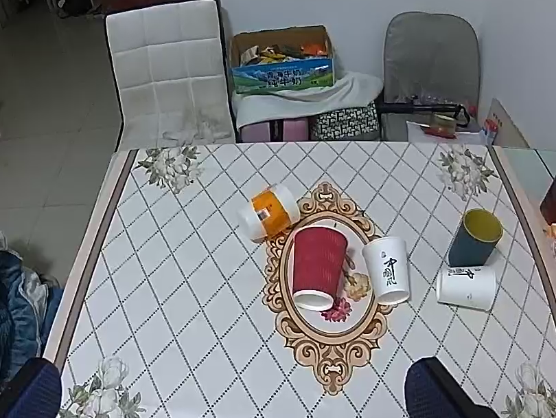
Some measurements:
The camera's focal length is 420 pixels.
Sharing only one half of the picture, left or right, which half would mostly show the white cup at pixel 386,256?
right

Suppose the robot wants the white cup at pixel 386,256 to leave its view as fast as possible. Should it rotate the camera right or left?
left

